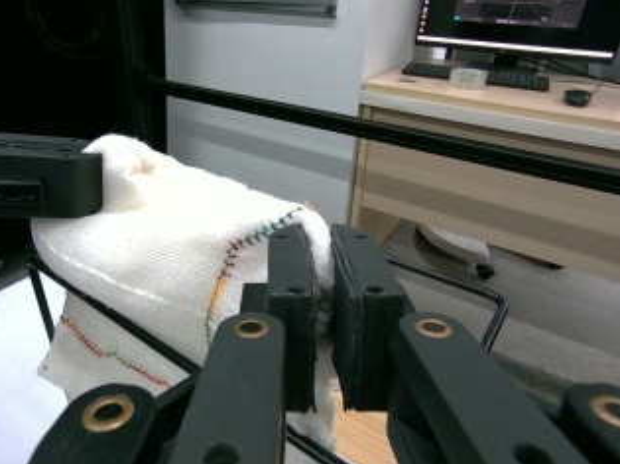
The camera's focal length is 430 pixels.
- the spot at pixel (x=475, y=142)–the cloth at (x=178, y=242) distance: 0.888 m
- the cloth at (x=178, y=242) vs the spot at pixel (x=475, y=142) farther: the spot at pixel (x=475, y=142)
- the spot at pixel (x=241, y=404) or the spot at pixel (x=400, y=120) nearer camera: the spot at pixel (x=241, y=404)
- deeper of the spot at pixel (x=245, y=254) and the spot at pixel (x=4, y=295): the spot at pixel (x=4, y=295)
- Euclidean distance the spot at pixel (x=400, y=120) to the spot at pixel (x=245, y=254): 1.243 m
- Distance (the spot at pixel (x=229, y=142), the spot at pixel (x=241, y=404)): 1.699 m
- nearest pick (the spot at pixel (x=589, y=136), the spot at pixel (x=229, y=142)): the spot at pixel (x=589, y=136)
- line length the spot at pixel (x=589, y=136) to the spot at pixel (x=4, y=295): 1.225 m
